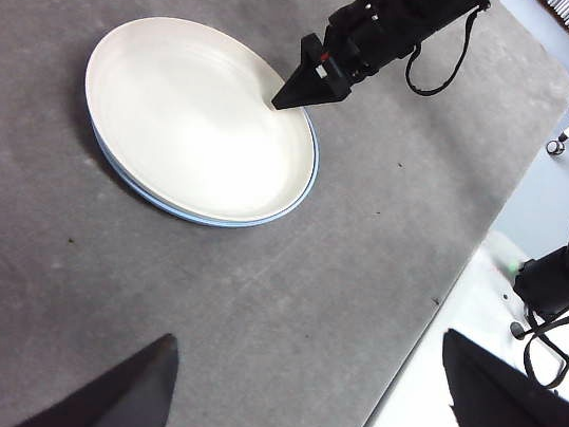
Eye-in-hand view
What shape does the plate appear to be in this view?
It appears oval in this view.

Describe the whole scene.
A plain off-white plate with blue showing along its lower edge sits on a grey surface, and a black gripper-like device with a cable reaches its right side. Another black device with cables is at the right edge, near a white area. Two blurry dark shapes, probably the camera's own gripper fingers, show at the bottom.

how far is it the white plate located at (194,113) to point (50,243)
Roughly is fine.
174 mm.

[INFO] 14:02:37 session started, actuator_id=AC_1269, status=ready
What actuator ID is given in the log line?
AC_1269

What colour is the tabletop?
The tabletop is grey.

